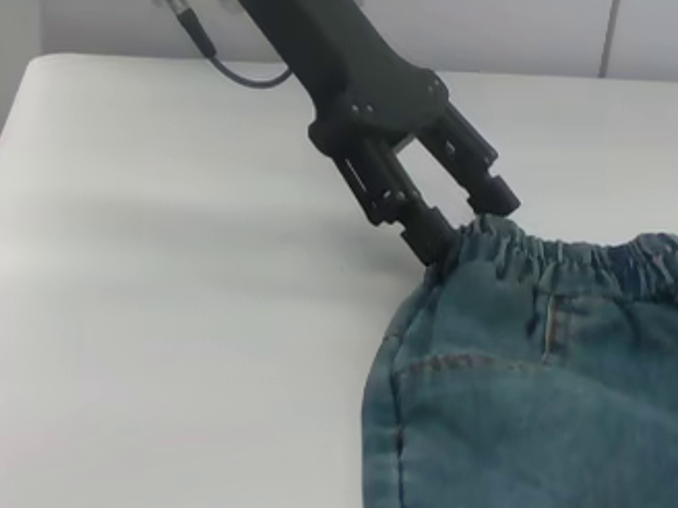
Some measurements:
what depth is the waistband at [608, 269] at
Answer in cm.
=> 53 cm
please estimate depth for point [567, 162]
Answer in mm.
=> 697 mm
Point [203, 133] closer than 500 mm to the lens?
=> no
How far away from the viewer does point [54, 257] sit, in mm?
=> 541 mm
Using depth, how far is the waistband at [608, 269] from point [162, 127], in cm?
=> 28 cm
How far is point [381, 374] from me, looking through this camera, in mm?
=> 465 mm
